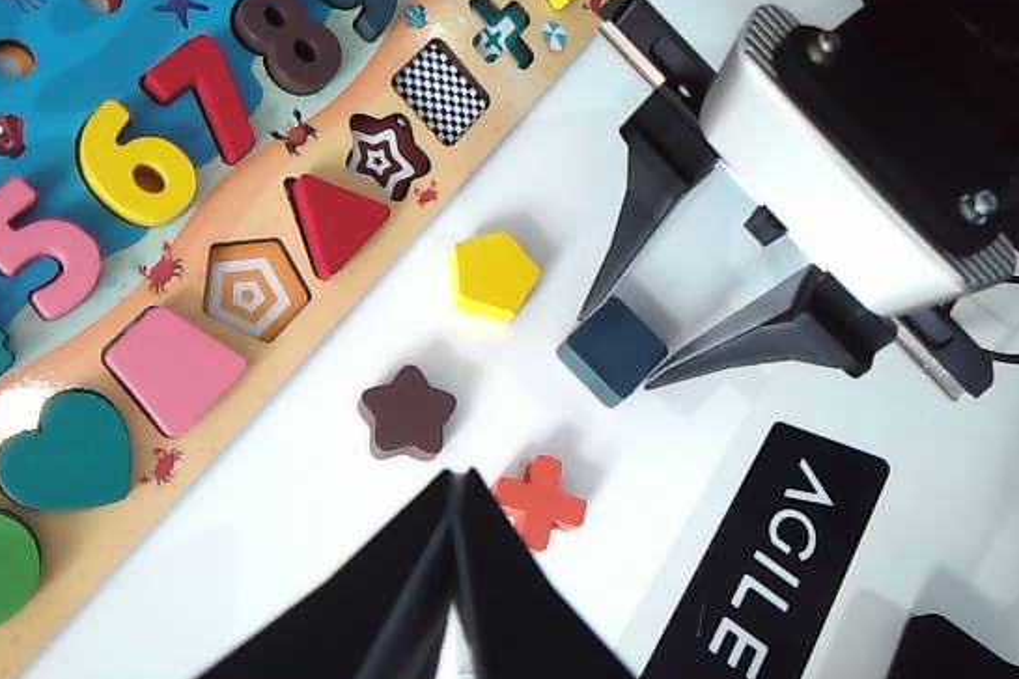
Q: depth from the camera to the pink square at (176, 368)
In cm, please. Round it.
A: 26 centimetres
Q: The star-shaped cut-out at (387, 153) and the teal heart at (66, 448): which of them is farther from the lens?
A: the star-shaped cut-out
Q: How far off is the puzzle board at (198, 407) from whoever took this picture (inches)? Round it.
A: 10 inches
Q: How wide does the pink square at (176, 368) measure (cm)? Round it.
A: 3 centimetres
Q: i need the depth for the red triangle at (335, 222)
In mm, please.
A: 296 millimetres
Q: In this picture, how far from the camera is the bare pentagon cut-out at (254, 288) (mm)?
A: 290 millimetres
